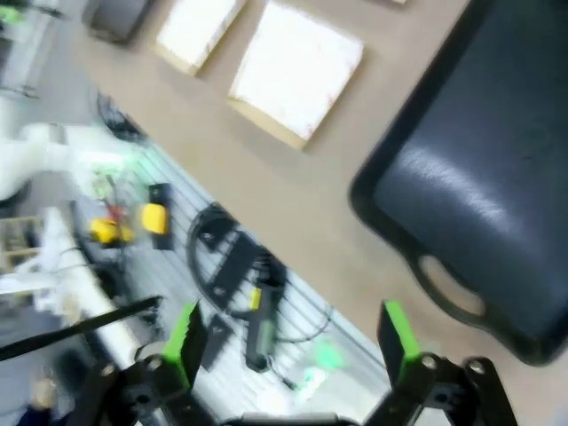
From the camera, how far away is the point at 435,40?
0.939 feet

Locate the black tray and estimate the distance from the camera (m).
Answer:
(480, 203), 0.279 m

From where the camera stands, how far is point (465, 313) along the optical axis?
0.877 ft

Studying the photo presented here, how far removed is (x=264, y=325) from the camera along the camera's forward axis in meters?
0.555

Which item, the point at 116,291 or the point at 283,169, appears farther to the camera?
the point at 116,291

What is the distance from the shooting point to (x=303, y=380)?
1.767 feet

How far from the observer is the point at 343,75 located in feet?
1.108

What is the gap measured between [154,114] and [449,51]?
442 millimetres

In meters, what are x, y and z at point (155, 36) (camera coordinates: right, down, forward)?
(-0.229, -0.326, 0.474)

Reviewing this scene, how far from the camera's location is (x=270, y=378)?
569 mm

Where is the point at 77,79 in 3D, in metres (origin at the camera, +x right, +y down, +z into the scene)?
(-1.731, -1.178, 2.108)

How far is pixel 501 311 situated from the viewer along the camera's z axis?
27.2cm

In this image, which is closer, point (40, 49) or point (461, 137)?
point (461, 137)

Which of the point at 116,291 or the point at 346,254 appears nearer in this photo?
the point at 346,254

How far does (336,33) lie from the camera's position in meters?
0.314

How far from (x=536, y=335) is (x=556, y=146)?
0.196m

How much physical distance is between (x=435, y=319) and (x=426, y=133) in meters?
0.197

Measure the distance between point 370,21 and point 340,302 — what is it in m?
0.332
